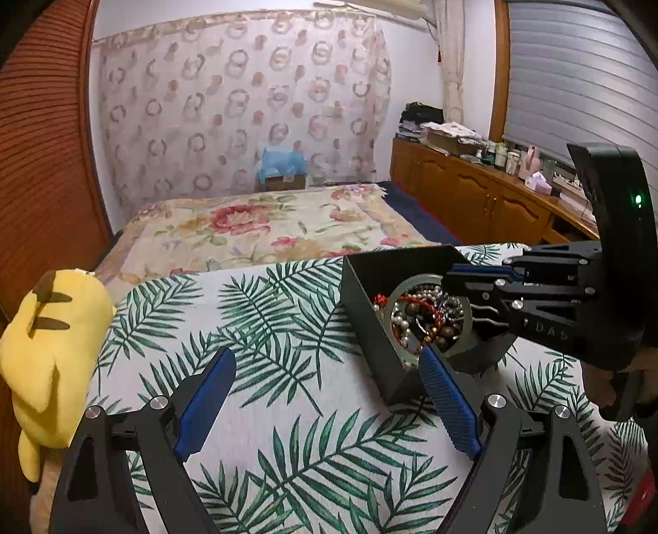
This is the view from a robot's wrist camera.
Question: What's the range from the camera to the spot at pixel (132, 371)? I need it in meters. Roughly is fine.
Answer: Maybe 0.18 m.

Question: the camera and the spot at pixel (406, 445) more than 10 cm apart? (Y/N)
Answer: Y

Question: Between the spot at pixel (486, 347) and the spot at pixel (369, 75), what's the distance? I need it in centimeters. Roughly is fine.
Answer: Just about 222 cm.

